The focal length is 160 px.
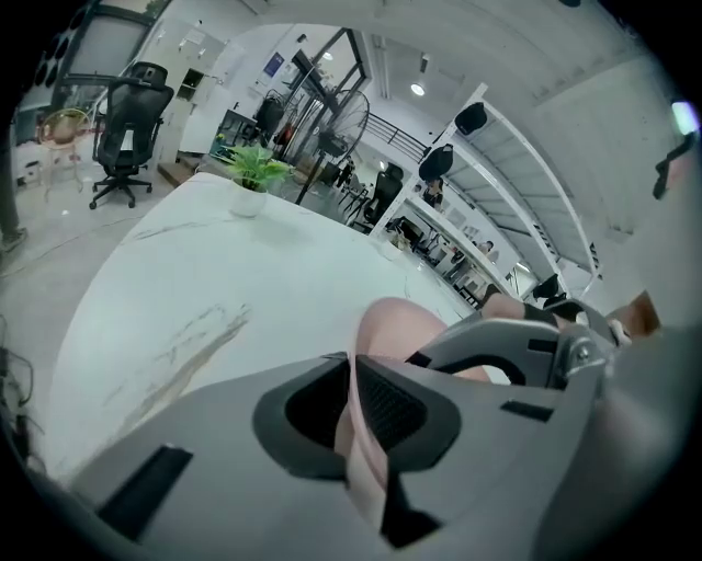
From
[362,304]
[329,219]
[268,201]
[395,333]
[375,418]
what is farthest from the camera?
[329,219]

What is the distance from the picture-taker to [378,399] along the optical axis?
3.12 inches

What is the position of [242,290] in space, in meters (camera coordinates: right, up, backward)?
(-0.092, -0.013, -0.128)

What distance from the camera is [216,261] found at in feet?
0.43

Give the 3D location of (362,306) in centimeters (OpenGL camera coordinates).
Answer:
(1.7, -4.0, -21.6)

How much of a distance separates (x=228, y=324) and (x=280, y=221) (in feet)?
0.71

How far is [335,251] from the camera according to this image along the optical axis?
30.1 cm

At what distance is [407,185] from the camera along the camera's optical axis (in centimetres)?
90.3

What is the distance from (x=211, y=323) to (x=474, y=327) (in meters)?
0.17

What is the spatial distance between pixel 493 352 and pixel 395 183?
224.9 centimetres

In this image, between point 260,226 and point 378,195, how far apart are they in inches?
88.38

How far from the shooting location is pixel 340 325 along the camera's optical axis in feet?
0.54

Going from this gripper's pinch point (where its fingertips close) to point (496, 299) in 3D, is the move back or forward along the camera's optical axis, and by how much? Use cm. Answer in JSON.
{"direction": "back", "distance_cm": 2.1}

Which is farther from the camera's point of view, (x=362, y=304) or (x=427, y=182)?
(x=427, y=182)

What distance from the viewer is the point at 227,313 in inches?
4.14

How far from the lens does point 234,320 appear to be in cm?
10.5

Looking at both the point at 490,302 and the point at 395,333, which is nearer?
the point at 490,302

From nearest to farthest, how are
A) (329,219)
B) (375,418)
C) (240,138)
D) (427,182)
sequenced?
(375,418) → (329,219) → (427,182) → (240,138)

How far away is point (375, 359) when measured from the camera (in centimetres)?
10.0

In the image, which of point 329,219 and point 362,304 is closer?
point 362,304

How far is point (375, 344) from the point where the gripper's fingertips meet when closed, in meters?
0.05

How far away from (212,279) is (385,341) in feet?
0.56

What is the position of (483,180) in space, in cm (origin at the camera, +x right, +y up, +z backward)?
(86.4, 62.5, -80.6)

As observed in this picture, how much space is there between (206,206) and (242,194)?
57 millimetres

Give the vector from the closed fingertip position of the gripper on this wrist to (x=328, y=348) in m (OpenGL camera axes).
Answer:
(-0.026, -0.009, -0.025)

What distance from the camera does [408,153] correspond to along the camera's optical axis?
334.8 cm

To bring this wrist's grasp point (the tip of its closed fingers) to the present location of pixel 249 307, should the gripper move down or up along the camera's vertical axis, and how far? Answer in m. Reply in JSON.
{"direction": "up", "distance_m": 0.028}
